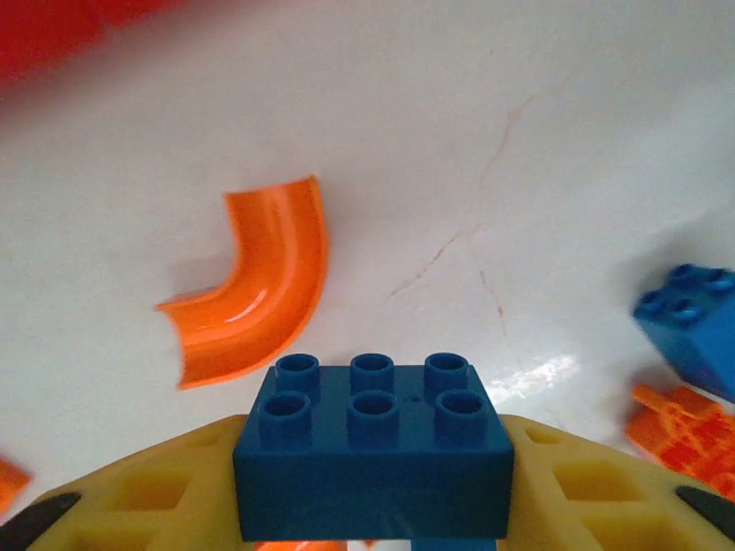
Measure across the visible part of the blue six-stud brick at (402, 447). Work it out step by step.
Physical span ≈ 4.7 cm
Opposite edges: (236, 447), (512, 447)
Span in pixels = 512 - 236 = 276 px
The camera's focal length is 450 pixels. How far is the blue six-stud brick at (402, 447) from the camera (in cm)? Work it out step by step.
Depth = focal length · physical span / span in pixels = 450 · 4.7 / 276 = 7.7 cm
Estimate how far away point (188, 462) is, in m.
0.07
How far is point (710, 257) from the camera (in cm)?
18.5
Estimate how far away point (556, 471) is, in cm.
7.0
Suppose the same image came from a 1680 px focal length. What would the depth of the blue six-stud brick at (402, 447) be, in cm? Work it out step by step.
Depth = focal length · physical span / span in pixels = 1680 · 4.7 / 276 = 28.6 cm
